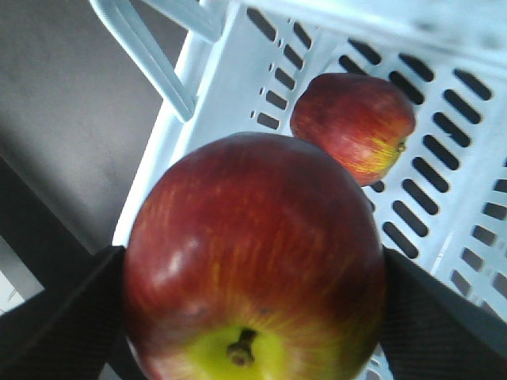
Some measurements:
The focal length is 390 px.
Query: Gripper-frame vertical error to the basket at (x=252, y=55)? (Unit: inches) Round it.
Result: up 2 inches
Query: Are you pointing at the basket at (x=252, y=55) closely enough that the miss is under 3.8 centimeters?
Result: no
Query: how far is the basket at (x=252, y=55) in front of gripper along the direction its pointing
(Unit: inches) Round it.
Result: 5 inches
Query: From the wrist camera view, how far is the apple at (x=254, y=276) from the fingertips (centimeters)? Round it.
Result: 4 centimeters
